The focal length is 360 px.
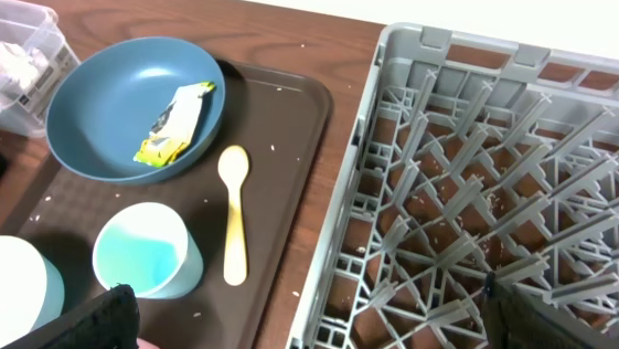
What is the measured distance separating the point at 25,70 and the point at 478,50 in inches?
19.04

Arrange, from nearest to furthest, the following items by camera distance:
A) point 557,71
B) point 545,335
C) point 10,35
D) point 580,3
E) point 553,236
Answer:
point 545,335 < point 553,236 < point 557,71 < point 580,3 < point 10,35

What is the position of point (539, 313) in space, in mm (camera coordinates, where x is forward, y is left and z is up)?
(76, -49, -30)

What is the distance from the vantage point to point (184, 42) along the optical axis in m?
0.435

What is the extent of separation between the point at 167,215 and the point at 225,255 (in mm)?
84

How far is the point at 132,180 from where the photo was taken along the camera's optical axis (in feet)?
1.185

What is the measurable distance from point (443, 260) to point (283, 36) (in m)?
0.362

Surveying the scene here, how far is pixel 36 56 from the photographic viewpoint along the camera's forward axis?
1.276 ft

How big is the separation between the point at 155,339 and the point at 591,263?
41.9cm

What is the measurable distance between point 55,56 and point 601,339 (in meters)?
0.521

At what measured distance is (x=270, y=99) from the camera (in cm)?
45.4

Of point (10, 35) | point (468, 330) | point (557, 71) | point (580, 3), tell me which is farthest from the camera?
point (10, 35)

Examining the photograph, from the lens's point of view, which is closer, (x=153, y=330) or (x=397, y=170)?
(x=153, y=330)

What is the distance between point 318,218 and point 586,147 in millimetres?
301

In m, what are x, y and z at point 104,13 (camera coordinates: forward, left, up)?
(0.540, 0.312, 0.244)

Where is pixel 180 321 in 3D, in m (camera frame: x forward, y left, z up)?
(0.333, 0.123, -0.140)

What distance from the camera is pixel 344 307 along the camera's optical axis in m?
0.334

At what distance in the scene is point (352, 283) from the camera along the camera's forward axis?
34.4 cm

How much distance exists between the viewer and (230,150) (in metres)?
0.415

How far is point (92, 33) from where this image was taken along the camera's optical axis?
52.1cm

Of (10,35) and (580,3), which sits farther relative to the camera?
(10,35)

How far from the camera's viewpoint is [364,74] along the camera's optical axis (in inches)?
18.57

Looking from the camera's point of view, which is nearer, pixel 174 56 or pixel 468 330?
pixel 468 330
